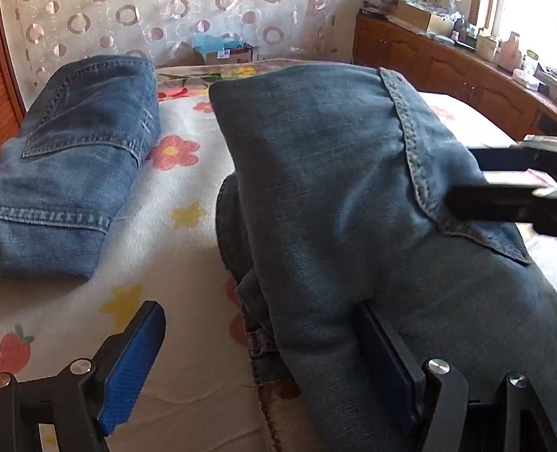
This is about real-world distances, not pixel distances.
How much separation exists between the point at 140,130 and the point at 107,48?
187.6 cm

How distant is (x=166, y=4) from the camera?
140.3 centimetres

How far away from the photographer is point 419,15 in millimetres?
1339

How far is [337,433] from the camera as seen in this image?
8.6 centimetres

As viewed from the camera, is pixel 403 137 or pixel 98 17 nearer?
pixel 403 137

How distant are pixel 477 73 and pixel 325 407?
1612 millimetres

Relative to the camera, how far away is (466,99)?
1.233 m

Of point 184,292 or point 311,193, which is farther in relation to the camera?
point 184,292

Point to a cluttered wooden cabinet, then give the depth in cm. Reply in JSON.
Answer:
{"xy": [462, 68], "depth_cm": 117.7}

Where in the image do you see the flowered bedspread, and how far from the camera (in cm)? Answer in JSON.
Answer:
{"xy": [177, 284], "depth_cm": 16.4}

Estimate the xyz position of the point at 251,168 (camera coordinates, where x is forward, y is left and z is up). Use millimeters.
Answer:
(115, 10, 22)

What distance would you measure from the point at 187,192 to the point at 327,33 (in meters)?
2.163

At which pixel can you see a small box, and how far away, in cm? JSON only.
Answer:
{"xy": [226, 55], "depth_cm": 159.9}

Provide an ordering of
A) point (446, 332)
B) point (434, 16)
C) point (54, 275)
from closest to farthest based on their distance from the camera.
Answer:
point (446, 332)
point (54, 275)
point (434, 16)

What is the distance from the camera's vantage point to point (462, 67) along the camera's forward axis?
118.0 cm

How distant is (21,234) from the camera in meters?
0.134

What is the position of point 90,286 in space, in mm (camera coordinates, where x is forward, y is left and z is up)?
(154, 112, -36)

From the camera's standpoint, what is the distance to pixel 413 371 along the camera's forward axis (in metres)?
0.070

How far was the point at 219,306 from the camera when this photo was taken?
0.516 feet

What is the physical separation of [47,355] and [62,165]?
0.126 meters
